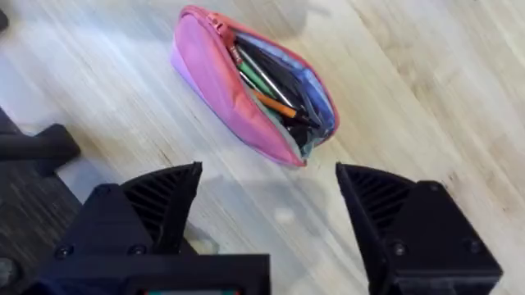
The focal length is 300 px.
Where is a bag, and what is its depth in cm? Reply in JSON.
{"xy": [208, 32], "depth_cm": 31.1}
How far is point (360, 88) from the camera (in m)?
0.432
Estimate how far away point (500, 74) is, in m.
0.467
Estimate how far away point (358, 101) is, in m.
0.431
